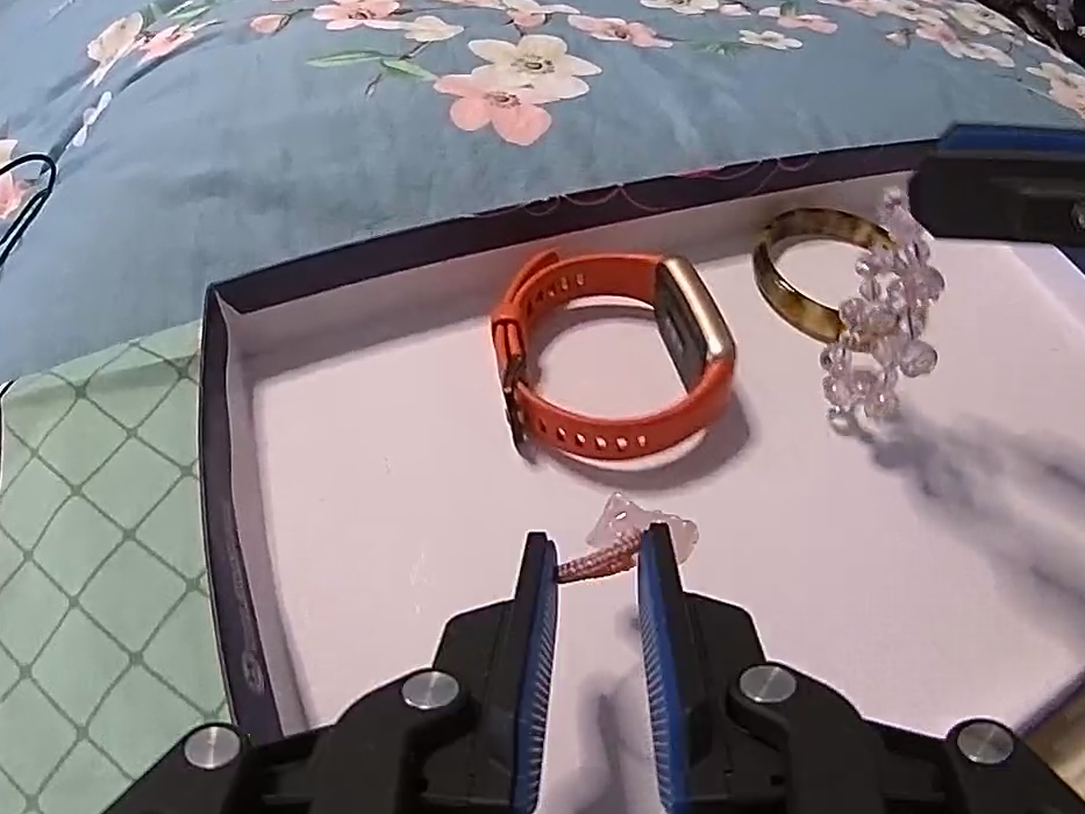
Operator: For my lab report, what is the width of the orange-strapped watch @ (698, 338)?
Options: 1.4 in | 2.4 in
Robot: 2.4 in
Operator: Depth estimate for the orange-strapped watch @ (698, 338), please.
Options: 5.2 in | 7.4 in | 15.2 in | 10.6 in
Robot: 7.4 in
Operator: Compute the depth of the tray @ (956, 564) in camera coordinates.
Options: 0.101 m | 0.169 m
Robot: 0.169 m
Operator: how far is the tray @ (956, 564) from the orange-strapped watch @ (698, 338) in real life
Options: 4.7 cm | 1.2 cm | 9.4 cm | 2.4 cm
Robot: 9.4 cm
